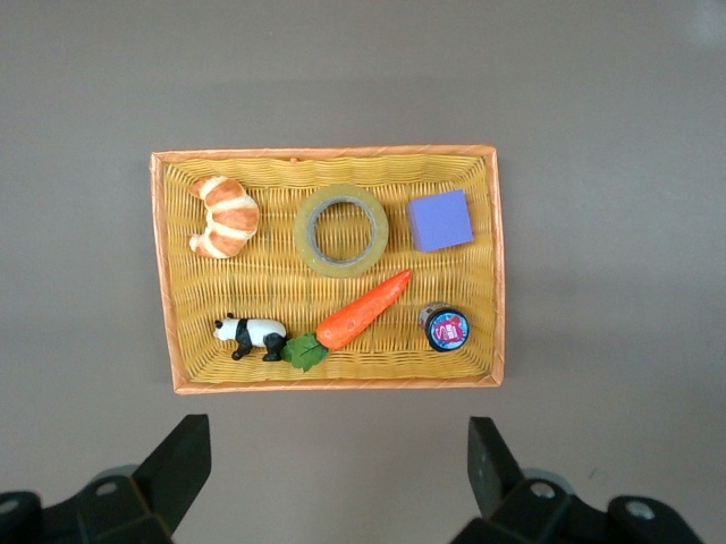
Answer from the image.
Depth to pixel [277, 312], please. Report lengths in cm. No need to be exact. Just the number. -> 57
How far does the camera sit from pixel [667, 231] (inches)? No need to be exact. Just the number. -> 23
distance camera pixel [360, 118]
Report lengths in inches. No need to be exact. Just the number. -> 22
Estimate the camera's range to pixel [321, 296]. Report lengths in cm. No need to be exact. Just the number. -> 57
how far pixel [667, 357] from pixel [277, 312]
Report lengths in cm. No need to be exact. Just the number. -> 53
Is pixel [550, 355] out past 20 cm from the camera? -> yes
